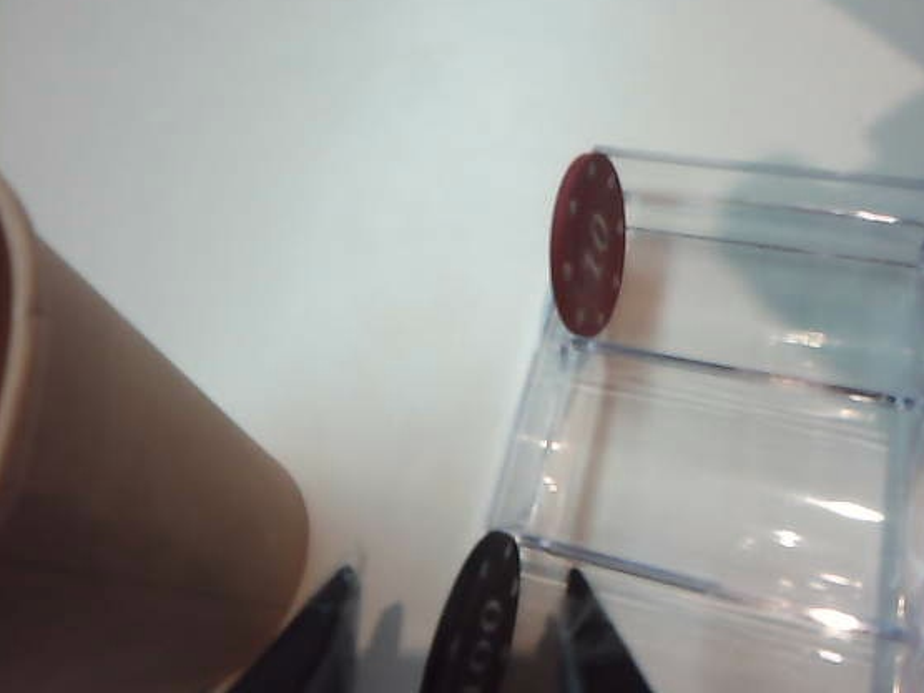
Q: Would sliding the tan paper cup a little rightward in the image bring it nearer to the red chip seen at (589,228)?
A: yes
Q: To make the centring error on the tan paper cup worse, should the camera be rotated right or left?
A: right
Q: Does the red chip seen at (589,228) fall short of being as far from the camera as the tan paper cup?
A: no
